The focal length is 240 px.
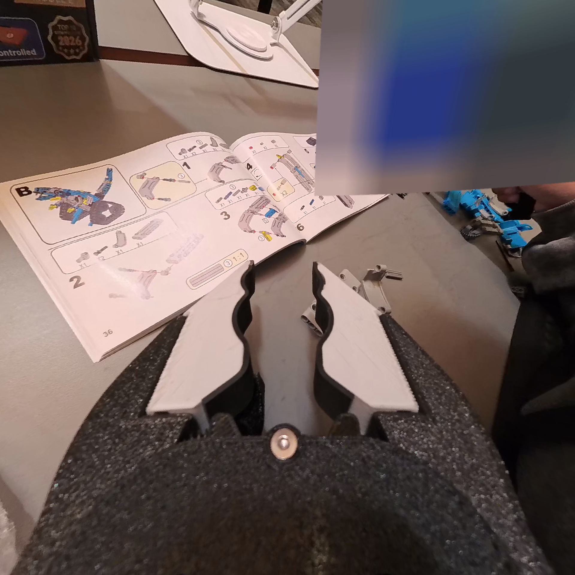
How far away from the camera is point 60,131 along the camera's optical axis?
0.595 feet

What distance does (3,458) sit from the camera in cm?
10.4

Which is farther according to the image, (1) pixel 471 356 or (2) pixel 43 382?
(1) pixel 471 356

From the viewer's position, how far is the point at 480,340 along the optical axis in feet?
0.909

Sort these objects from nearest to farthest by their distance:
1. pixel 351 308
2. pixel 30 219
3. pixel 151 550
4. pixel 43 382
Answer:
1. pixel 151 550
2. pixel 351 308
3. pixel 43 382
4. pixel 30 219

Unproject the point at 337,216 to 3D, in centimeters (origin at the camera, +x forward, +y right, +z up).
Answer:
(25.6, 5.4, 7.6)

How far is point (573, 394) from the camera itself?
0.205m

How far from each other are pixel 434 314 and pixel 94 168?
0.335 metres

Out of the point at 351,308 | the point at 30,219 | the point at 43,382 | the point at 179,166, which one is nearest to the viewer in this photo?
the point at 351,308

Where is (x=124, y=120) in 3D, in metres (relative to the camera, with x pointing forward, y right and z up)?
(0.211, -0.143, 0.146)

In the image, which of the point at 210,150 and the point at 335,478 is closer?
the point at 335,478

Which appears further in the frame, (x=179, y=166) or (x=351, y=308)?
(x=179, y=166)

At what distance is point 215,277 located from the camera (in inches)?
6.64

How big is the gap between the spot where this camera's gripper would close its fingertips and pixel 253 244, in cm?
4.5

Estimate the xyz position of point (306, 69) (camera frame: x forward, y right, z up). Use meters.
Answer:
(0.410, 0.033, 0.370)

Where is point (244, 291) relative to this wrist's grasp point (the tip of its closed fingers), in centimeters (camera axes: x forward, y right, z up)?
(-4.7, -1.9, -1.6)

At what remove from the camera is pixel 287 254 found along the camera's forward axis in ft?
0.719

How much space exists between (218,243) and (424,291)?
23.4cm

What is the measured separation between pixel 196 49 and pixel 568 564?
583 mm

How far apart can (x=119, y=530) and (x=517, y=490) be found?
28.0cm

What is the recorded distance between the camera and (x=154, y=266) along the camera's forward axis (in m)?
0.159

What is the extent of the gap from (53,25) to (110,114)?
67 mm

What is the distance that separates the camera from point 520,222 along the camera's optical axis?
1.792 feet

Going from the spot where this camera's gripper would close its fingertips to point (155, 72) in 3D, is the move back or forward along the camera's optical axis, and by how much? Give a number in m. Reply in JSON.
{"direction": "forward", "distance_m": 0.103}

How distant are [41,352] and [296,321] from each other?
0.492ft

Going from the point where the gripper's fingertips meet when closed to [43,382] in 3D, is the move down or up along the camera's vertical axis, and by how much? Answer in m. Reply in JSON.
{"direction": "down", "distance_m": 0.061}

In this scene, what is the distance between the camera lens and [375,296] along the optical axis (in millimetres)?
238
